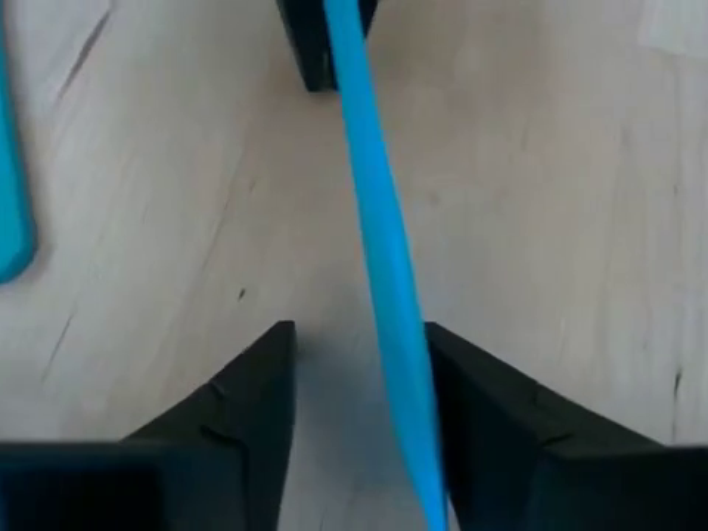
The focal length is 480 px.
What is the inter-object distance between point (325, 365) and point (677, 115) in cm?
10.2

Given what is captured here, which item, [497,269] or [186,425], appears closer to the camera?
[186,425]

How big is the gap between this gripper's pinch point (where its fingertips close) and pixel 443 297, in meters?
0.021

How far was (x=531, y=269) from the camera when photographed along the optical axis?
0.109 m

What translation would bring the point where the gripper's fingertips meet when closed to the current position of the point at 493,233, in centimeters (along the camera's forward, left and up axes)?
(0.0, -2.9, 2.5)

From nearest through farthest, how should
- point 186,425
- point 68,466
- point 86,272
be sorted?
point 68,466 < point 186,425 < point 86,272

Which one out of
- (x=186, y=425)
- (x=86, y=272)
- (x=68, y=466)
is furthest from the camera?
(x=86, y=272)

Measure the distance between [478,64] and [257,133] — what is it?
0.185ft

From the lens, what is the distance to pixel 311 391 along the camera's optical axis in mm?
99

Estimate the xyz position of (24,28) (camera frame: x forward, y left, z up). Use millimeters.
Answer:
(115, 84, 61)

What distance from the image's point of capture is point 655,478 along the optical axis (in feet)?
0.146

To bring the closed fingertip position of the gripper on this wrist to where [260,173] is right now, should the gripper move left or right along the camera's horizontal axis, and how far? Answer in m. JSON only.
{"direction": "left", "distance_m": 0.024}

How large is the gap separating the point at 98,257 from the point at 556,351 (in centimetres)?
10.2

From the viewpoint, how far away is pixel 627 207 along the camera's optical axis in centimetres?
11.3

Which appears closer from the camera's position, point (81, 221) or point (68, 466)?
point (68, 466)

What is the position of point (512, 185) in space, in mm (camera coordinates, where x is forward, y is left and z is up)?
(113, -36, 18)

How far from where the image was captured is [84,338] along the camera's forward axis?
9.7cm

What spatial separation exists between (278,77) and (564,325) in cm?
8.7

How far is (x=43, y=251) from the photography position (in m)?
0.102

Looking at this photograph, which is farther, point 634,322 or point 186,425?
point 634,322

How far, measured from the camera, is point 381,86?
116 mm

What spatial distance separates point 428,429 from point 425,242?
0.157 ft

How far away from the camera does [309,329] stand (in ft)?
0.339

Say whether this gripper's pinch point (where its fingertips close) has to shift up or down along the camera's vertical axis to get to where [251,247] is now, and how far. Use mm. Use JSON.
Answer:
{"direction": "up", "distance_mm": 22}

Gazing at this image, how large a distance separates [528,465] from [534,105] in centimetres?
8.6

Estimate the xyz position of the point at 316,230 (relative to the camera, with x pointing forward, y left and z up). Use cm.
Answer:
(10.8, 0.9, 0.8)

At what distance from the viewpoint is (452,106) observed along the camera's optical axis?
116mm
